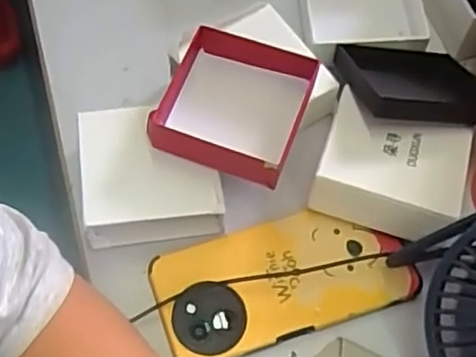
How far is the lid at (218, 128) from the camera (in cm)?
41.9
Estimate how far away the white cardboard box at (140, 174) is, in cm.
42.8
